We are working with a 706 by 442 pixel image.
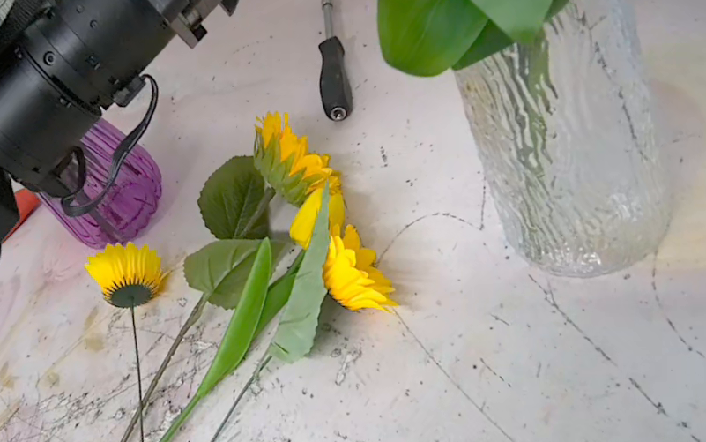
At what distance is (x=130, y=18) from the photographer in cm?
25.1

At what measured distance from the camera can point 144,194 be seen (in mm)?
533

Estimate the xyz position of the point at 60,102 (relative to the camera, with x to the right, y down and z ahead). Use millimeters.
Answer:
(-138, -52, 255)

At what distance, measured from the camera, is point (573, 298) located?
355mm

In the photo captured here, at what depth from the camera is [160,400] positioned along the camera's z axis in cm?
42.9

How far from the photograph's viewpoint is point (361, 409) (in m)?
0.367

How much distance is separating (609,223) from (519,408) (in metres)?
0.098

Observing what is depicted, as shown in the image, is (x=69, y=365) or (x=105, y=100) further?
(x=69, y=365)

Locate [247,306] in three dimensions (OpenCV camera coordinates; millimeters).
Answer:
(-77, 55, 404)

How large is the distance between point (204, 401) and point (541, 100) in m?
0.289

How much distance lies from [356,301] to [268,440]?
10.3 centimetres

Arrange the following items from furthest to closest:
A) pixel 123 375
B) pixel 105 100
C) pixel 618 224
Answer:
pixel 123 375 > pixel 618 224 > pixel 105 100

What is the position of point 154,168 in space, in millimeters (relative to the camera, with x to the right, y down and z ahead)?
(-198, -48, 552)

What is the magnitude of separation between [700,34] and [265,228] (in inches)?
11.91

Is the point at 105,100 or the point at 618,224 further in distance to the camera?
the point at 618,224

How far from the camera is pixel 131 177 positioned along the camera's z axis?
52.0 centimetres

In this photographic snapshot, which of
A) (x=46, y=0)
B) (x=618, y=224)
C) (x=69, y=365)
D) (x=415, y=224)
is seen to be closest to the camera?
(x=46, y=0)

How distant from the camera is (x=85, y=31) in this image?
246 mm

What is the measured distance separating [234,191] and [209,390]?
147 mm

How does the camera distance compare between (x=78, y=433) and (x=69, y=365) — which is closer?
(x=78, y=433)

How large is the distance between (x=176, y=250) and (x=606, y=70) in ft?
1.204

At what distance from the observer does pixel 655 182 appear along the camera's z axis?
12.74 inches

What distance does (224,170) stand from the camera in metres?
0.470
